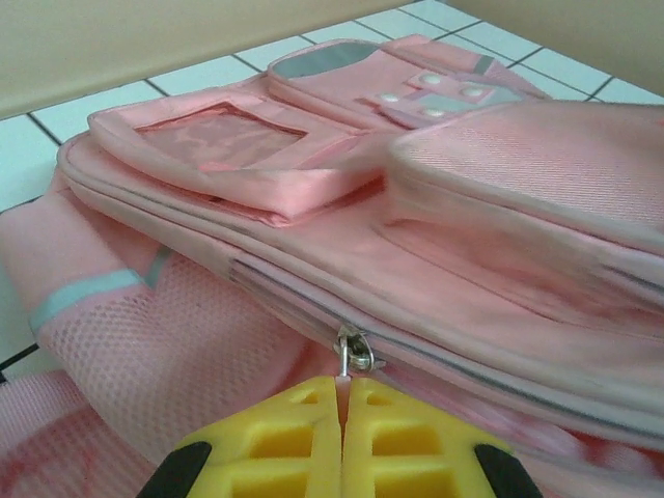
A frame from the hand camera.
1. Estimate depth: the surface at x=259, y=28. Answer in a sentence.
The depth is 476 millimetres.
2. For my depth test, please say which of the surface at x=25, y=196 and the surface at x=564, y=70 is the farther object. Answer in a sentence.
That's the surface at x=564, y=70.
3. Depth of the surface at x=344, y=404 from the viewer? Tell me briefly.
Looks like 79 millimetres.
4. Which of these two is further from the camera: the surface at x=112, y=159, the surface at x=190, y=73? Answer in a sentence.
That's the surface at x=190, y=73.
